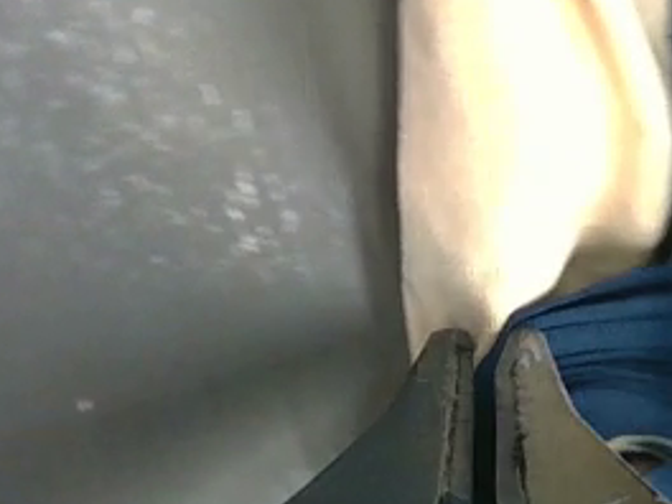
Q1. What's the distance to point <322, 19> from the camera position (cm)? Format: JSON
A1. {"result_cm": 13.8}

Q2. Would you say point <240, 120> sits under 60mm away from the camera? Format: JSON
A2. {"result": false}

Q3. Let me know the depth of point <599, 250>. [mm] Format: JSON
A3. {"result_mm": 148}

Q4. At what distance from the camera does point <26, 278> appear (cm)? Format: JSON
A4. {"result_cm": 12.2}

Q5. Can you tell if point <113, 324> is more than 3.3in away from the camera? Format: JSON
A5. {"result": true}

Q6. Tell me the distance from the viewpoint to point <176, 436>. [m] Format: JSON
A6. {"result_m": 0.135}

